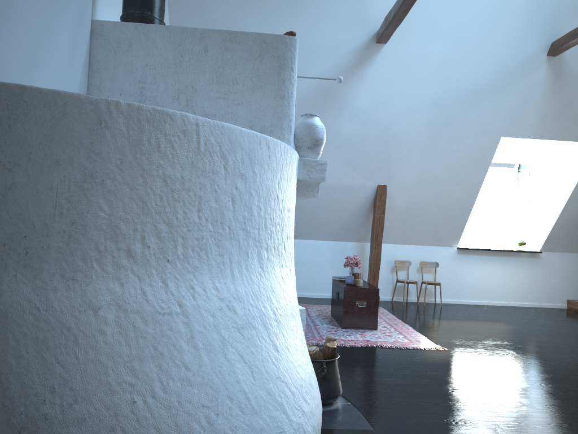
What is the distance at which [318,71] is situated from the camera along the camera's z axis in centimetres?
644

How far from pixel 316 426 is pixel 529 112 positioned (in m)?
6.25

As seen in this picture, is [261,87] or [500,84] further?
[500,84]

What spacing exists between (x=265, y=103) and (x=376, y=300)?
3610mm

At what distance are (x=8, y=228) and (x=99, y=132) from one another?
41 cm

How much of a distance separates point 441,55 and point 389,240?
3180 mm

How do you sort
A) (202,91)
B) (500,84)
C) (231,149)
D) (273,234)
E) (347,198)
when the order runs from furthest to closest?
(347,198), (500,84), (202,91), (273,234), (231,149)

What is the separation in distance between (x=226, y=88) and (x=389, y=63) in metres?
4.03

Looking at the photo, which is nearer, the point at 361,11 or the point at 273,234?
the point at 273,234

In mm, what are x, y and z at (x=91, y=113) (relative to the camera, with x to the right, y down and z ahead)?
(-657, -344, 1663)

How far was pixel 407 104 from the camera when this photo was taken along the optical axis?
676cm

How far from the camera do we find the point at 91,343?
1.58 meters

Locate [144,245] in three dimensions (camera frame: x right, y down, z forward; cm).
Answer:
(-51, 10, 177)

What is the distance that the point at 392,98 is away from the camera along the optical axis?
669 centimetres

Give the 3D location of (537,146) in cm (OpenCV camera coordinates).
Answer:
(380, -108, 767)

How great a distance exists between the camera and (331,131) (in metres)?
7.01

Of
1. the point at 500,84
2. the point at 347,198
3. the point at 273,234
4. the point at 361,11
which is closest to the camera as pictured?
the point at 273,234

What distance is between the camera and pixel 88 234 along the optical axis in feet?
5.46

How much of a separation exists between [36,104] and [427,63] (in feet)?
18.6

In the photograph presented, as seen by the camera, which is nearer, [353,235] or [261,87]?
[261,87]

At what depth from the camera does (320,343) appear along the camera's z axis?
199 inches

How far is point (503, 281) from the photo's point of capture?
8.52 metres

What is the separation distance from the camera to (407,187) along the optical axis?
765 cm
